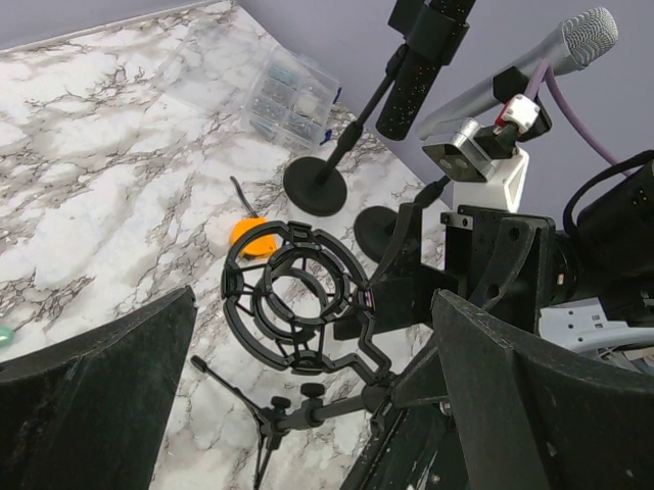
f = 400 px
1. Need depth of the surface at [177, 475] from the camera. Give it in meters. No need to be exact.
Around 0.41 m.
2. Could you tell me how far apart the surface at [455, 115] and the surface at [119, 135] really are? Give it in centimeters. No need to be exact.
Around 45 cm.
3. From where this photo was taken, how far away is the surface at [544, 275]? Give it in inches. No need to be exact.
Around 8 in.
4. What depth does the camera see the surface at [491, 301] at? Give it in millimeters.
Around 214 mm.
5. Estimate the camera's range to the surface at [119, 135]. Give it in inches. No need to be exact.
Around 22 in.
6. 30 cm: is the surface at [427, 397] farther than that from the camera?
No.
